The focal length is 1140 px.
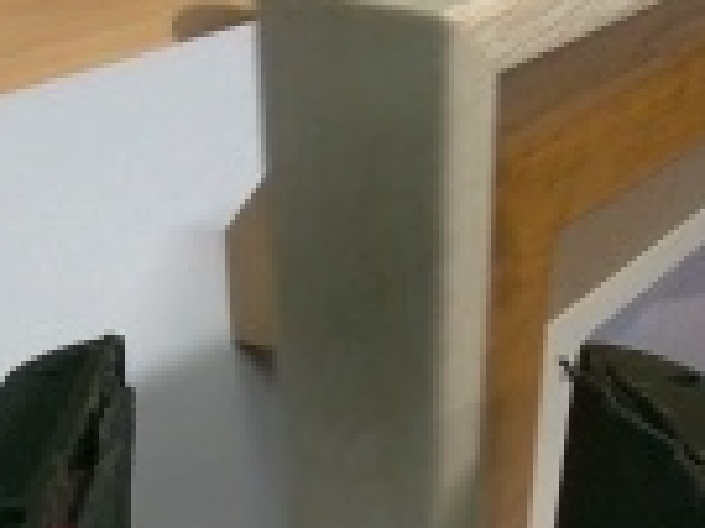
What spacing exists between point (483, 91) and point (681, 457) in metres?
0.029

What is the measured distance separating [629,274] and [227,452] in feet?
0.627

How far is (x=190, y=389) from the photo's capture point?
0.990 ft

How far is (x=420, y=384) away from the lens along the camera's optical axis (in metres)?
0.083

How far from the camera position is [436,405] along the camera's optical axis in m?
0.083

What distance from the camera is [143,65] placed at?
1.332 feet

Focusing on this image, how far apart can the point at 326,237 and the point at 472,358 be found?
1.4cm

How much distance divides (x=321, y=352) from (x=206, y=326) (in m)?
0.237

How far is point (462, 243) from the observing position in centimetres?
8.0

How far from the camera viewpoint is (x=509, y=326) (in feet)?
0.300

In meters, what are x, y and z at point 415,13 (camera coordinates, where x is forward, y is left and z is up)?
(0.074, -0.004, 0.015)

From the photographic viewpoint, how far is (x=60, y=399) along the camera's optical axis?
0.294ft

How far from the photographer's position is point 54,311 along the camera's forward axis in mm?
309

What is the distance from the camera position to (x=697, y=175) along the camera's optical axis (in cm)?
12.4

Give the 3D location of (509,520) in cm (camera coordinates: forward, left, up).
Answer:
(9.7, -1.3, -2.2)

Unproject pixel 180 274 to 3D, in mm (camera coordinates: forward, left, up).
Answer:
(333, 51, -4)

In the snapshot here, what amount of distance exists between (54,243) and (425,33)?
0.271 m
